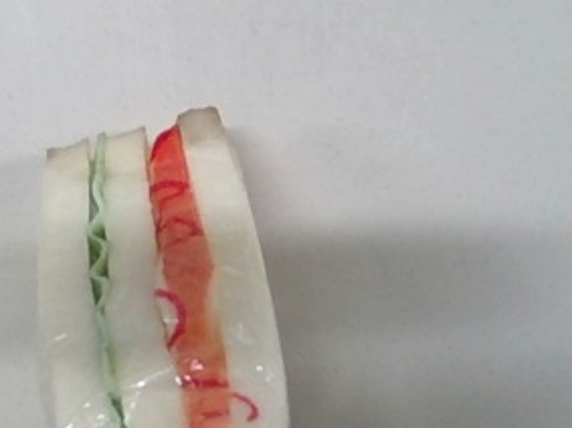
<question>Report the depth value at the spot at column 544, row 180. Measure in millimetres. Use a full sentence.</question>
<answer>The spot at column 544, row 180 lies at roughly 250 millimetres from the camera.</answer>
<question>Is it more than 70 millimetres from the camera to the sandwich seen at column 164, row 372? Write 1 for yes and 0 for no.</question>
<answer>1</answer>
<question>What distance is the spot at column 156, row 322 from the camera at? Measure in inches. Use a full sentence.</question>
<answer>The distance from the camera to the spot at column 156, row 322 is 5.8 inches.</answer>
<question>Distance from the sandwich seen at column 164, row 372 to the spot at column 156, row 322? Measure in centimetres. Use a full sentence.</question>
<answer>A string stretched from the spot at column 156, row 322 to the sandwich seen at column 164, row 372 would measure 1.1 centimetres.</answer>
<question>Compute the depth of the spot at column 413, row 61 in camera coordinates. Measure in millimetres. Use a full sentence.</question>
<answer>The spot at column 413, row 61 sits 240 millimetres from the camera.</answer>
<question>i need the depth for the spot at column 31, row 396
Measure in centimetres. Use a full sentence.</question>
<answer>In camera coordinates, the spot at column 31, row 396 has a depth of 23.4 centimetres.</answer>
